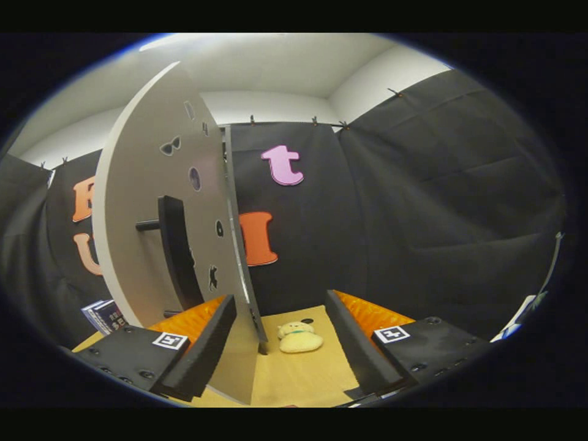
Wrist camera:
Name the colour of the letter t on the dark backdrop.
Pinkish purple
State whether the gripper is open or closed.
Open
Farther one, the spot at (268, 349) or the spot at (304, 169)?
The spot at (304, 169)
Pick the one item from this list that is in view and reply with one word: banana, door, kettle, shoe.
Door
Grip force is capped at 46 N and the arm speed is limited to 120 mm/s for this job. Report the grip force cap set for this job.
The grip force is capped at 46 N.
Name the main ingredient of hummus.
Chickpeas
